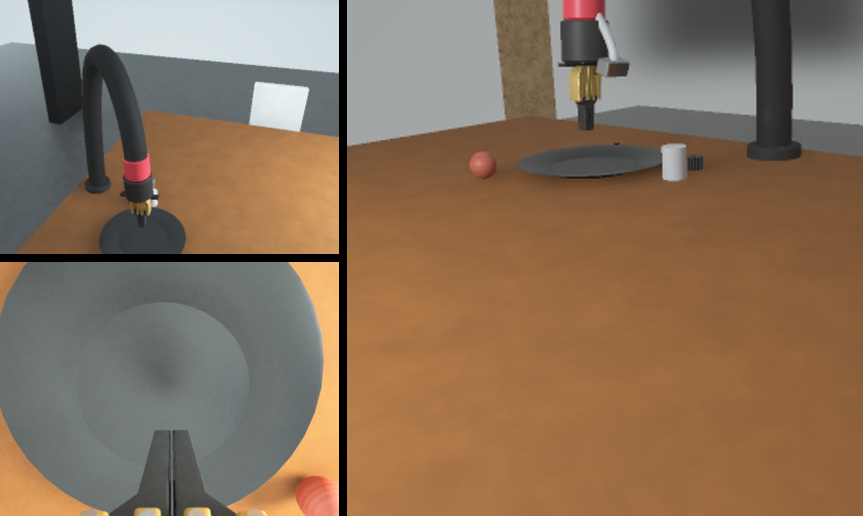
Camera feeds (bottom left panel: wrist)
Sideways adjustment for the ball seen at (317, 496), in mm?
Probably 128 millimeters to the right.
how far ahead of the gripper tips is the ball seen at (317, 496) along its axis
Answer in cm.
Looks like 4.2 centimeters.
